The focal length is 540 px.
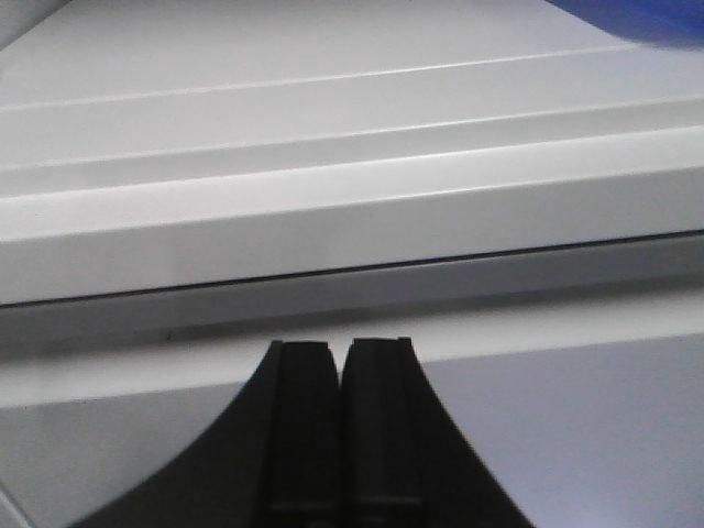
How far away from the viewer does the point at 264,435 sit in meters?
0.080

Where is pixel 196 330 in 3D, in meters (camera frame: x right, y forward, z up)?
(-0.052, 0.198, -0.033)

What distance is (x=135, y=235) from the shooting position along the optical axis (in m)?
0.162

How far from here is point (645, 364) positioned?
20.3 centimetres

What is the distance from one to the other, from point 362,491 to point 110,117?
185mm

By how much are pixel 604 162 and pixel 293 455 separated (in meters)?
0.135

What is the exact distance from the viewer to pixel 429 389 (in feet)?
0.312

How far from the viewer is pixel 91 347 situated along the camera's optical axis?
0.198 m

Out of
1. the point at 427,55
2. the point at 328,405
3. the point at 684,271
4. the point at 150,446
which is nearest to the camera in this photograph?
the point at 328,405

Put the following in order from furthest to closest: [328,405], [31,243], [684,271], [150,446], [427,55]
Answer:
[427,55], [150,446], [684,271], [31,243], [328,405]

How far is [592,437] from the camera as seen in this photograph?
226 mm

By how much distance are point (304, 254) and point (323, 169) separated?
1.10 inches

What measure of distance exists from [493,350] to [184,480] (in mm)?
148

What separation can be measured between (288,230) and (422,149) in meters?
0.052

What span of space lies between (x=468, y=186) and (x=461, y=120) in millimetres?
36

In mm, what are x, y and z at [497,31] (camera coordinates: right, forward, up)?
(75, 260, 99)

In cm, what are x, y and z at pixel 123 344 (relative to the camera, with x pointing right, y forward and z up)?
(-7.8, 19.8, -3.8)

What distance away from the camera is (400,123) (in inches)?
7.42

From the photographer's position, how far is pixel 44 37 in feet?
1.037

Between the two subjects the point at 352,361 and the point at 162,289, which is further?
the point at 162,289

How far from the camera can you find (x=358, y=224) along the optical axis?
164 mm

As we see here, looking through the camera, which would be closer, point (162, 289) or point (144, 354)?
point (162, 289)

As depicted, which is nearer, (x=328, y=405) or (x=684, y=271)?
(x=328, y=405)
